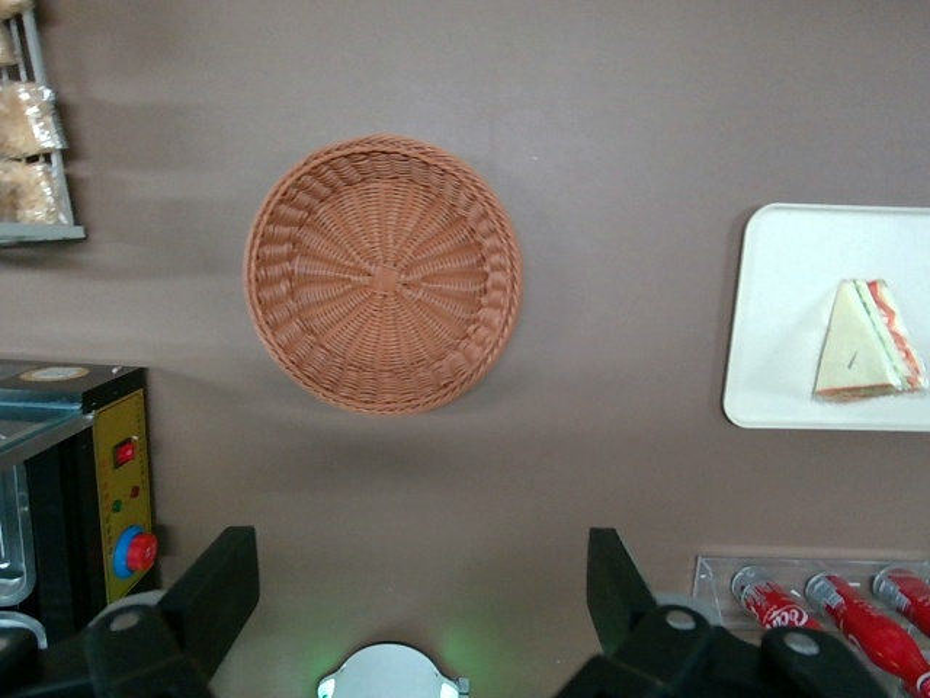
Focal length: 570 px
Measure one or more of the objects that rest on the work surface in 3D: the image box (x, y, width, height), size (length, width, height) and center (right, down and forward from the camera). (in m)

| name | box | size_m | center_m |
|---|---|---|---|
| round wicker basket | [244, 135, 278, 279] | [0.284, 0.282, 0.057] | [-0.086, -0.075, 0.623] |

